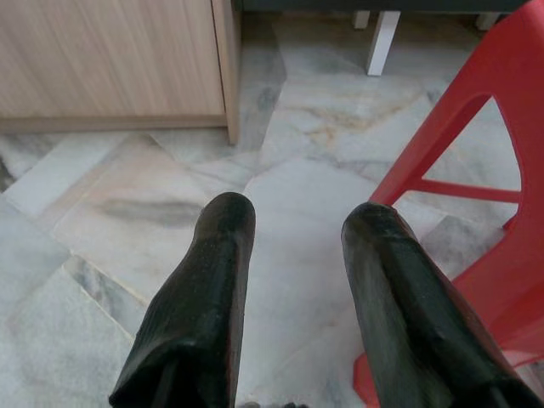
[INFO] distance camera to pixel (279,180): 29.0 in
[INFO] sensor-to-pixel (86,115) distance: 27.6 in
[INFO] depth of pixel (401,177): 19.8 in
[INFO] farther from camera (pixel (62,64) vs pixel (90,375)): Pixel (62,64)
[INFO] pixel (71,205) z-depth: 27.1 in
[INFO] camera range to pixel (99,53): 23.2 in
